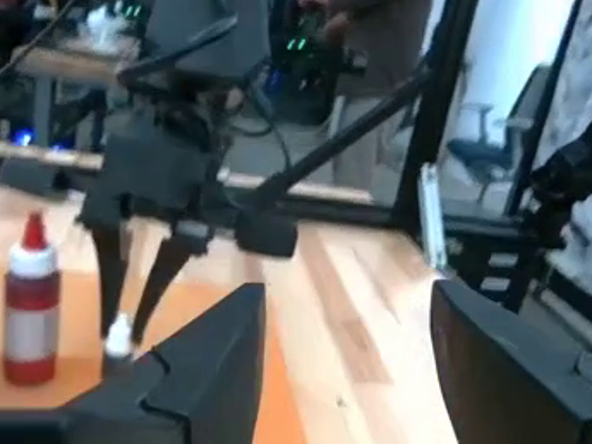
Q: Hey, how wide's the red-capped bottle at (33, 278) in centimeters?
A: Around 3.2cm.
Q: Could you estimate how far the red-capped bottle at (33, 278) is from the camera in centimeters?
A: Around 34.7cm.
